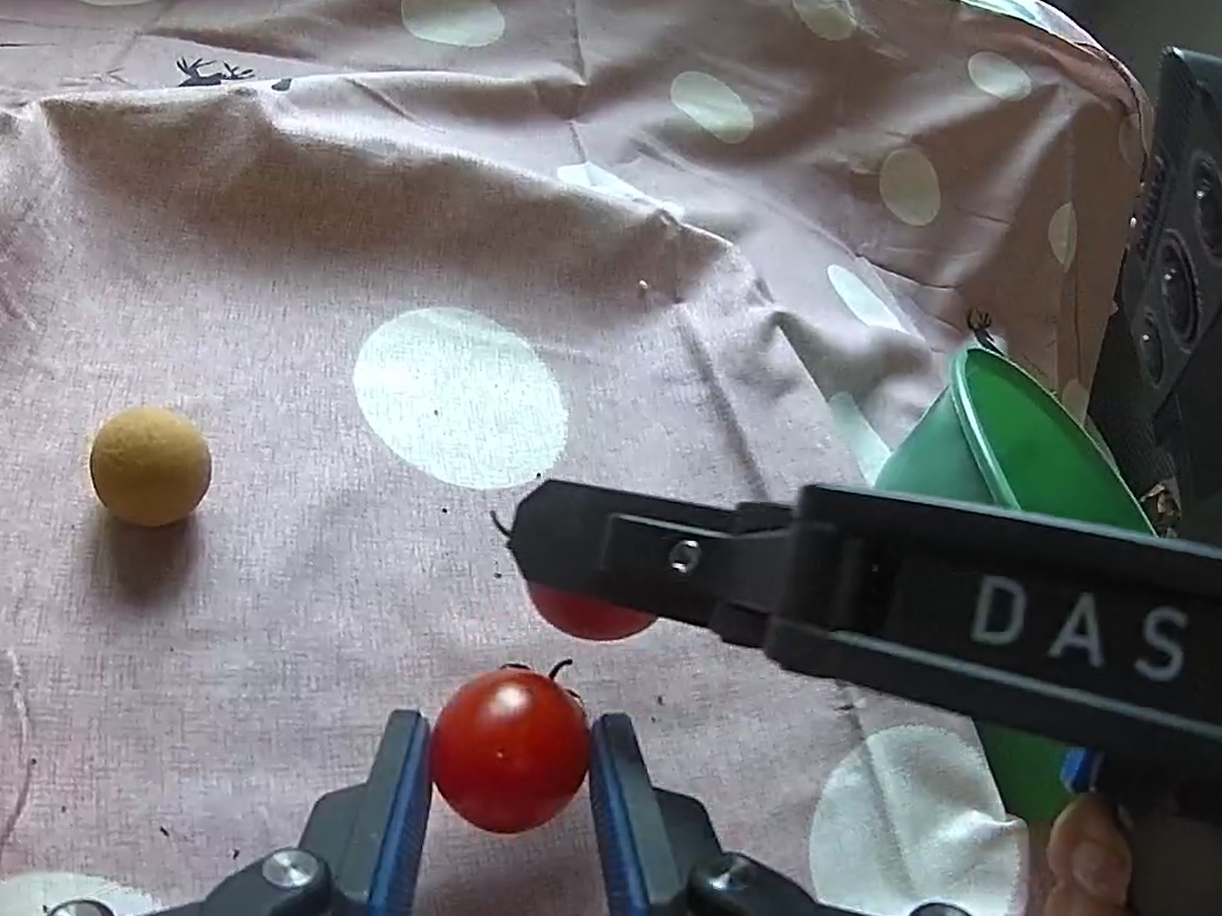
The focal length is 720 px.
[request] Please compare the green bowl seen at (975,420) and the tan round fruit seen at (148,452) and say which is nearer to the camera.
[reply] The tan round fruit.
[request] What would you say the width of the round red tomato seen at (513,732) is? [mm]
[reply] 27 millimeters.
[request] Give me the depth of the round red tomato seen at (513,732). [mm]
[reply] 113 millimeters.
